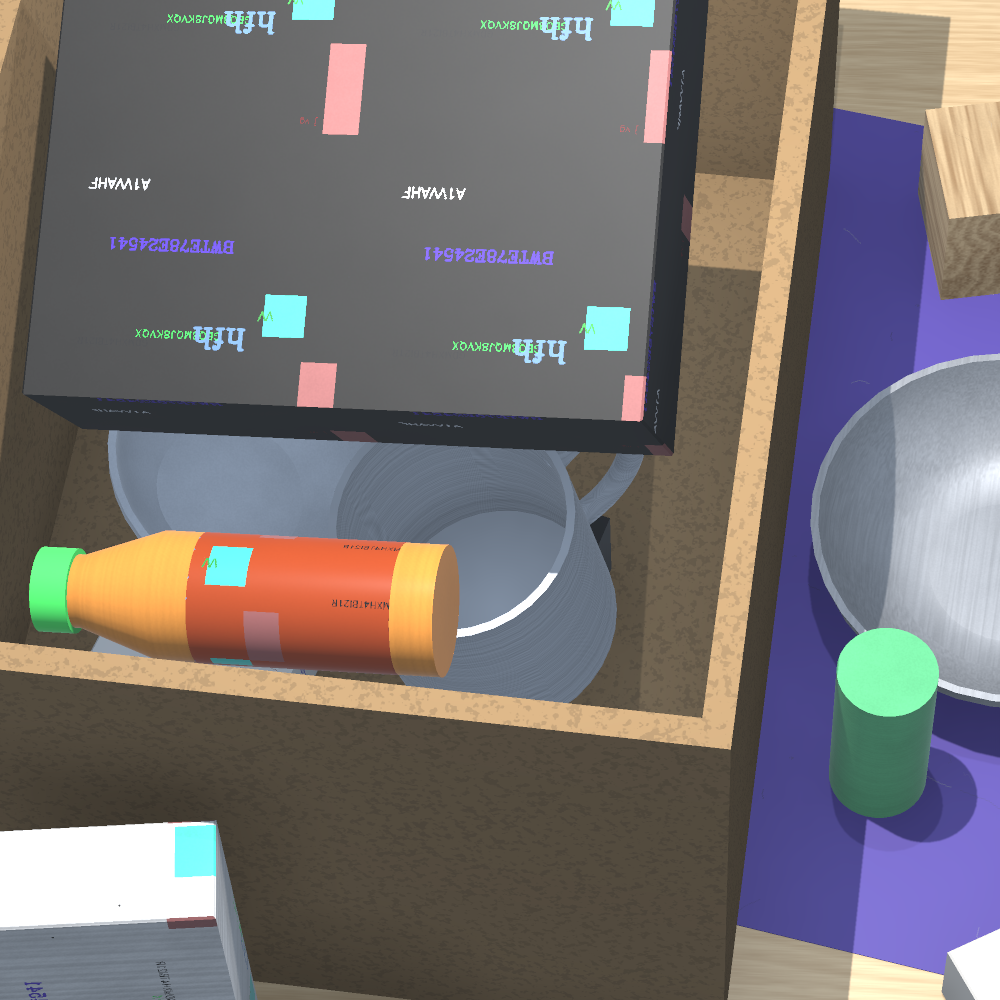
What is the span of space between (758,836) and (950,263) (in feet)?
0.860

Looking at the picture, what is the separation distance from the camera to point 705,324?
150.1cm

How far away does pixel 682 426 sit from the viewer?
1.475m

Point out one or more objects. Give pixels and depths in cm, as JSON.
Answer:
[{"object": "bottle", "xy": [259, 600], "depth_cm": 124.8}]

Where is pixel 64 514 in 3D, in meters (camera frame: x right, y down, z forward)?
(-0.175, 0.006, 1.464)

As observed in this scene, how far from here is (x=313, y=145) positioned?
49.11 inches

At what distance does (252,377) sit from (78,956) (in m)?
0.203

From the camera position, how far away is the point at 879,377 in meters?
1.488

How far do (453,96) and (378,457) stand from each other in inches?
5.87

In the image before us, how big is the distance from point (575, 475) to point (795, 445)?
89 millimetres

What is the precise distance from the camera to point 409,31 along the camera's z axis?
49.10 inches

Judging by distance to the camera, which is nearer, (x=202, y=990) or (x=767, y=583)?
(x=202, y=990)

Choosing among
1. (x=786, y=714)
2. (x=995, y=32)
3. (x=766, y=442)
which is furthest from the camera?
(x=995, y=32)

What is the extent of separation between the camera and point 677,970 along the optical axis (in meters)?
1.293

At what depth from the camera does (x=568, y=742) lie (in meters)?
1.161

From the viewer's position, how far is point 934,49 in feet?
5.178

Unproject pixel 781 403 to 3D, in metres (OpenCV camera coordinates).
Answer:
(0.098, -0.034, 1.275)

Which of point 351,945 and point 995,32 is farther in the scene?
point 995,32
